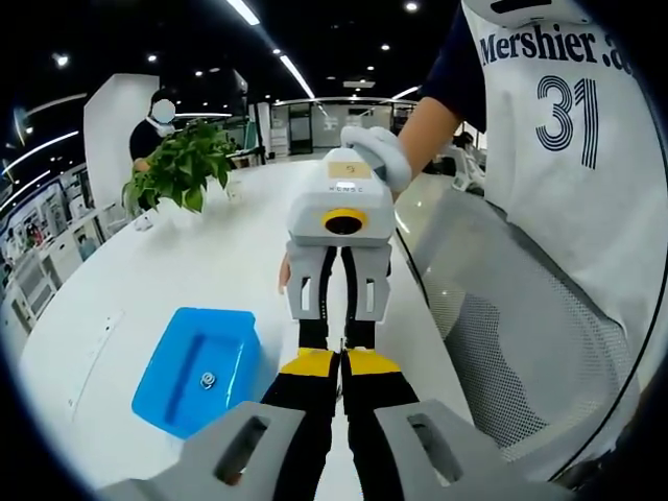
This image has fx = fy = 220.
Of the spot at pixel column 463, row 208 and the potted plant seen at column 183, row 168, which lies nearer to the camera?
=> the spot at pixel column 463, row 208
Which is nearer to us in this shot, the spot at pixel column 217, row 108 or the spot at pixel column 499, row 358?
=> the spot at pixel column 499, row 358
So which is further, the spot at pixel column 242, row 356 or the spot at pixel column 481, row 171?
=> the spot at pixel column 481, row 171
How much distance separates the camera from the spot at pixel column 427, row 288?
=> approximately 36.4 centimeters
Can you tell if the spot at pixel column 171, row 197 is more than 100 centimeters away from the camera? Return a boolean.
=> false
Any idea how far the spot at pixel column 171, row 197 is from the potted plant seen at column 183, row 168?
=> approximately 9.1 centimeters
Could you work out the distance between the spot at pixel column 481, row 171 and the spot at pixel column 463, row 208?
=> approximately 221.1 centimeters
